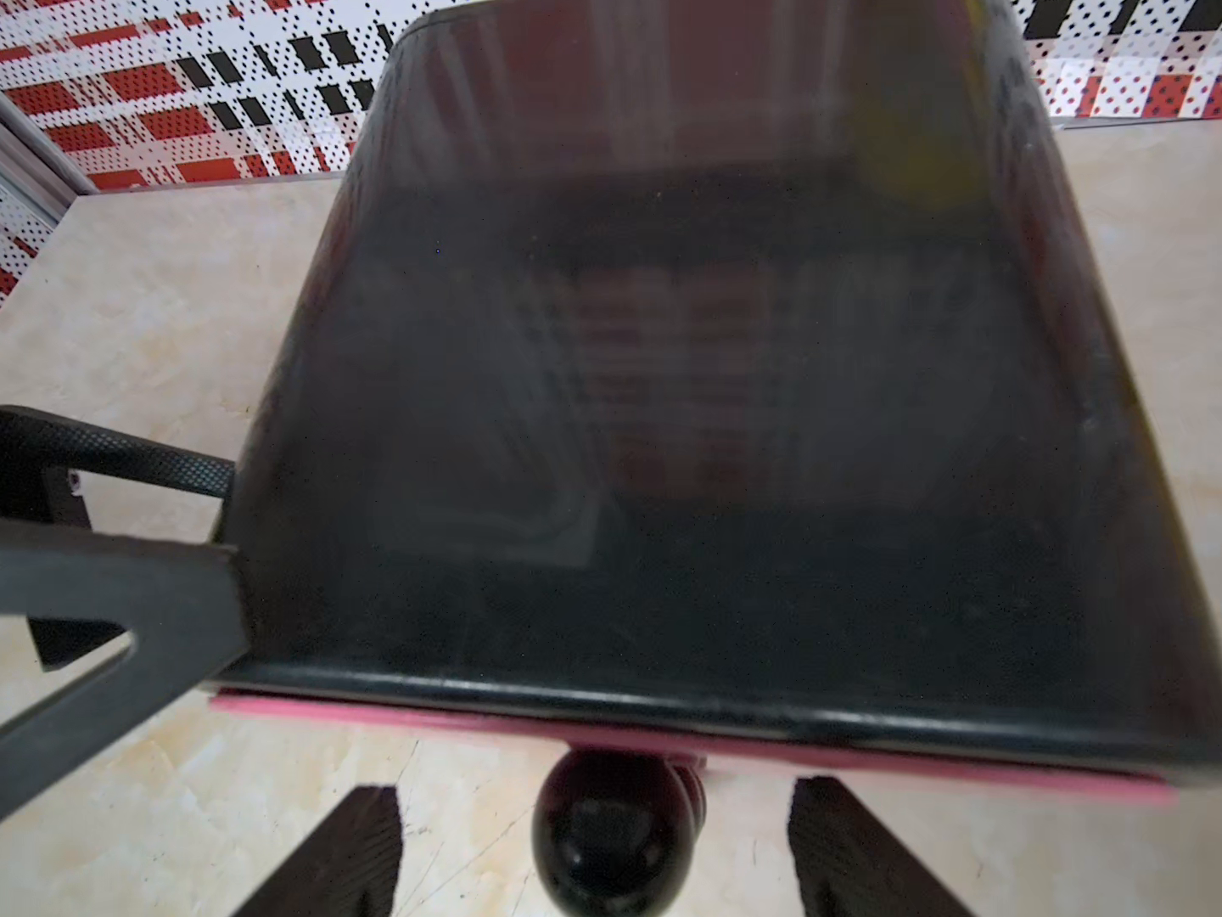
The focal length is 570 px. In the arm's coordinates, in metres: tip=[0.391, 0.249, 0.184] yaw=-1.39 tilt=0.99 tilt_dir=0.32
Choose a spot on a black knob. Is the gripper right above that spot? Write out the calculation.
Black knob: at (606, 847)
Spot straight below the gripper: (602, 828)
Error right in the picture ≈ 0.001 m
Error up in the picture ≈ -0.002 m
Picture right, in the arm's axes = (cos(yaw), sin(yaw)) = (cos(-1.39), sin(-1.39)) = (0.180, -0.984)
Picture up, in the arm's axes = (-sin(yaw), cos(yaw)) = (0.984, 0.180)
Move = error right × picture right + error up × picture up = 0.001 × (0.180, -0.984) + (-0.002) × (0.984, 0.180) = (-0.002, -0.001) m
Target = tip + move = (0.391, 0.249) + (-0.002, -0.001) = (0.389, 0.248) m
Distance to move = √((-0.002)² + (-0.001)²) = 0.002 m
Lined up (within 0.02 m)? 0.002 < 0.02, so yes
